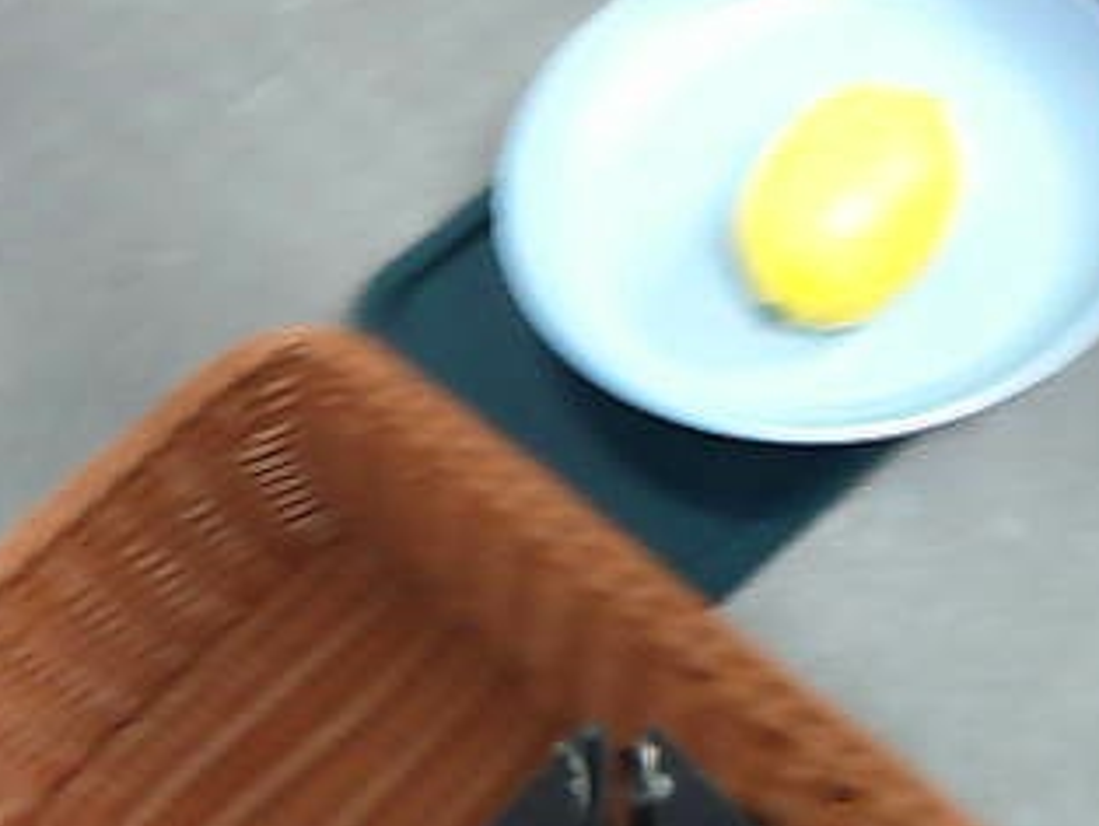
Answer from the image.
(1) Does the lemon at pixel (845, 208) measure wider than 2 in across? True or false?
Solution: True
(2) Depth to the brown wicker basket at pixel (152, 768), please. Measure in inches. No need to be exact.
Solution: Close to 17 in.
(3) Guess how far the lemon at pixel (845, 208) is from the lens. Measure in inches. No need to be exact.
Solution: The camera is 17 in from the lemon at pixel (845, 208).
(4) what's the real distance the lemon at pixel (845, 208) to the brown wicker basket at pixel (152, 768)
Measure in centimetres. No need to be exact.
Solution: They're about 25 cm apart.
